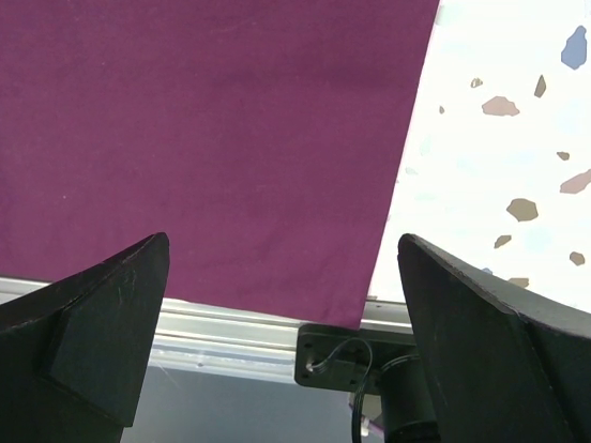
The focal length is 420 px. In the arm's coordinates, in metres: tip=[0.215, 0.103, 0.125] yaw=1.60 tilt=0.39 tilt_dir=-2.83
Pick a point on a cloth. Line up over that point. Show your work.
Cloth: pixel (206, 87)
Spot straight below the gripper: (307, 129)
Error right in the picture ≈ -0.059 m
Error up in the picture ≈ 0.024 m
Picture right, in the arm's axes = (cos(yaw), sin(yaw)) = (cos(1.60), sin(1.60)) = (-0.029, 1.000)
Picture up, in the arm's axes = (-sin(yaw), cos(yaw)) = (-1.000, -0.029)
Move = error right × picture right + error up × picture up = -0.059 × (-0.029, 1.000) + 0.024 × (-1.000, -0.029) = (-0.022, -0.060) m
Target = tip + move = (0.215, 0.103) + (-0.022, -0.060) = (0.193, 0.043) m
Distance to move = √((-0.022)² + (-0.060)²) = 0.064 m
Lined up before the move (within 0.02 m)? 0.064 ≥ 0.02, so no
